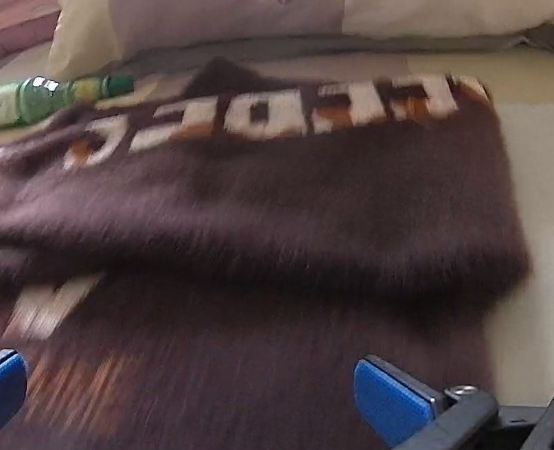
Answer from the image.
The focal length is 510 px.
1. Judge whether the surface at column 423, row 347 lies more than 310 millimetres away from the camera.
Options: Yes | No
No
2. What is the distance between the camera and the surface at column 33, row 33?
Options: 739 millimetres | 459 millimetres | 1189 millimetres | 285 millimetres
739 millimetres
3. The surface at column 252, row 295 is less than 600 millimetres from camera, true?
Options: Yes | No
Yes
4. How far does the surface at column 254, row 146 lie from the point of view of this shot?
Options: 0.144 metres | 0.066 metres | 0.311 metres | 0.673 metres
0.311 metres
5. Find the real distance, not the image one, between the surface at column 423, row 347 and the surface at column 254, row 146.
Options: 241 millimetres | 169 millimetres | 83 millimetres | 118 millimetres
169 millimetres
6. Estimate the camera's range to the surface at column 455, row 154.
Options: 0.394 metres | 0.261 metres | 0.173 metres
0.261 metres
